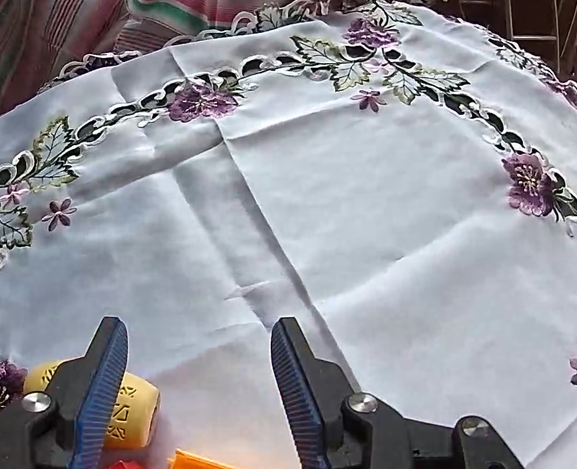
The distance of the surface at [136, 267] from the surface at [406, 157] is about 20.4 centimeters.
Between the surface at [343, 24] and the surface at [105, 353], the more distant from the lens is the surface at [343, 24].
The distance from the camera to the surface at [406, 157] is 28.3 centimeters.
Of the surface at [83, 340] and the surface at [136, 267], the one with the larger depth is the surface at [136, 267].
The depth of the surface at [167, 328] is 20.8 centimeters.
The estimated depth of the surface at [114, 313] from the camera is 21.1 centimeters.
